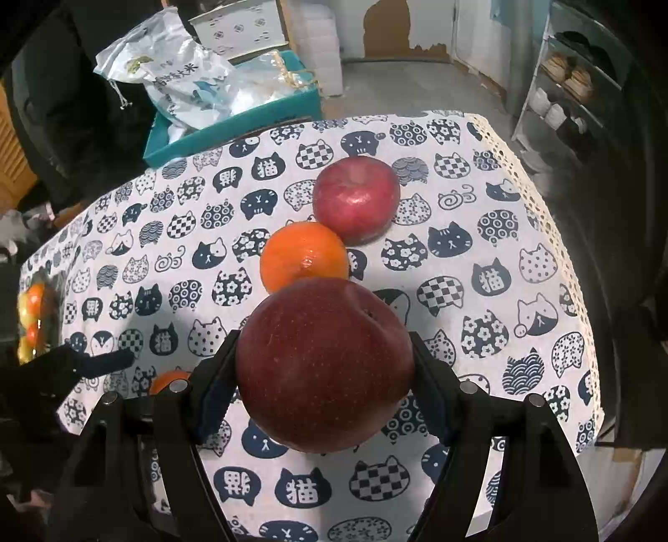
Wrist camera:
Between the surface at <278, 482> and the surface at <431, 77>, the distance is 62.5 in.
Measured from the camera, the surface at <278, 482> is 5.3 in away.
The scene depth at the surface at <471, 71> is 39.2 in.
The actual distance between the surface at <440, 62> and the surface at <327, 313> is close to 71.7 in.
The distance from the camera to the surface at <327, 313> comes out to 3.1 in.
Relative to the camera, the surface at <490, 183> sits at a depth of 8.4 in.
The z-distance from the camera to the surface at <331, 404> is 2.7 in.
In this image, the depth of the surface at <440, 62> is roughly 43.2 in.
